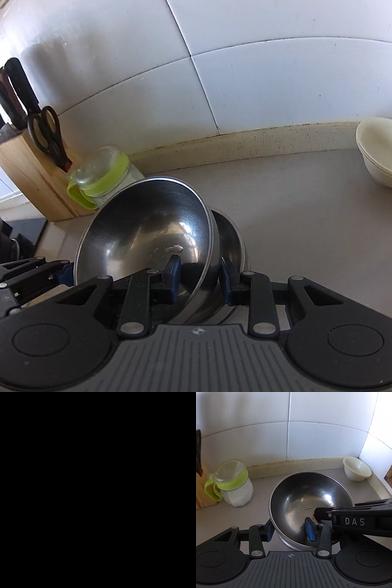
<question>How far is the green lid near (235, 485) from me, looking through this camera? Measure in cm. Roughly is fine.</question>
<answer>21 centimeters</answer>
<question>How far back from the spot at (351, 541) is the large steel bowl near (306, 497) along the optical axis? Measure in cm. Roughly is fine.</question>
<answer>11 centimeters</answer>
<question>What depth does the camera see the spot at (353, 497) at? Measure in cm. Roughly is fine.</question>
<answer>30 centimeters</answer>
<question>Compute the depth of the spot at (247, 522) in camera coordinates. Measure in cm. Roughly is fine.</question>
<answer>23 centimeters</answer>
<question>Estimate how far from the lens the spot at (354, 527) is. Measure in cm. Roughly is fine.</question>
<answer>8 centimeters</answer>
